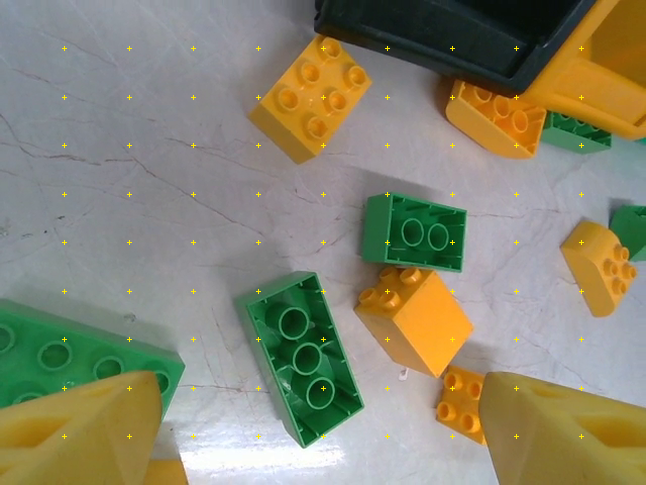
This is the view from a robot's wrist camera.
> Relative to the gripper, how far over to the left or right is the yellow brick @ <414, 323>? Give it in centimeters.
right 4.2
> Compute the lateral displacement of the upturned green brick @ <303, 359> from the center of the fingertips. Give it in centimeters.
left 0.6
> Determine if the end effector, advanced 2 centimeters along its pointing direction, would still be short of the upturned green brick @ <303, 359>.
yes
